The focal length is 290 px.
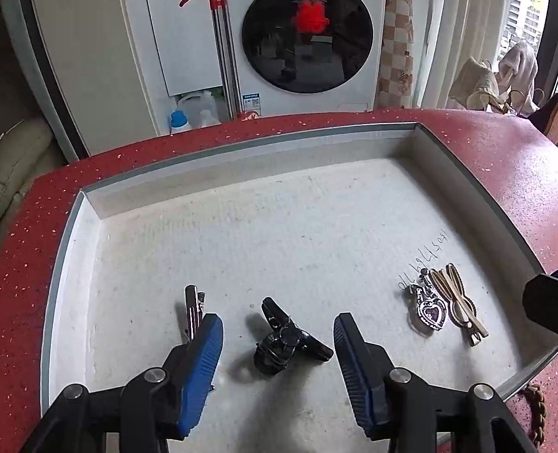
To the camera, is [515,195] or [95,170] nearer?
[515,195]

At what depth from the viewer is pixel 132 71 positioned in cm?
63.3

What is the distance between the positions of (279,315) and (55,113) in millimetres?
945

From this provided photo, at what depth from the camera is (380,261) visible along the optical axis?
170 millimetres

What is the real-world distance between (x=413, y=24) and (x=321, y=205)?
4.295 ft

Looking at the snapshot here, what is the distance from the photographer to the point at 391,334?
0.456 feet

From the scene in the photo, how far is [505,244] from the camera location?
0.499 feet

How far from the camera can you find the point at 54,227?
21.5 centimetres

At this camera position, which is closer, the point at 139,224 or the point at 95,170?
the point at 139,224

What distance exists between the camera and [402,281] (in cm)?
16.0

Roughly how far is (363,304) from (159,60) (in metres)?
1.103

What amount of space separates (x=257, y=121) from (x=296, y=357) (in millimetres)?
245

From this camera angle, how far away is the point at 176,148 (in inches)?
10.82

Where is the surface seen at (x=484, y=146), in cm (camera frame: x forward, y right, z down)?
(26.7, 24.0, -9.9)

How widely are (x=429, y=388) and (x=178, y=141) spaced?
11.68 inches

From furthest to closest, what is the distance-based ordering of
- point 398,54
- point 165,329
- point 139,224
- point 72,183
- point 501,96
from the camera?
point 398,54 → point 501,96 → point 72,183 → point 139,224 → point 165,329

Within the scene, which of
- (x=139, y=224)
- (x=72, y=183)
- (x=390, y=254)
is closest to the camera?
(x=390, y=254)

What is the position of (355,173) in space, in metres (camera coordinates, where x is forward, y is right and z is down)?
(0.227, 0.062, -0.044)

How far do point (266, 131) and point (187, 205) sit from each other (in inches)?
4.87

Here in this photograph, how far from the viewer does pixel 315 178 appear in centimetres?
22.4

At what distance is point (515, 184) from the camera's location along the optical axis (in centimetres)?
22.6

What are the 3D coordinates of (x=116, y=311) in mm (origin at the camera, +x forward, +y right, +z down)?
(156, -103, 52)

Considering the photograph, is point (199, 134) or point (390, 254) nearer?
point (390, 254)
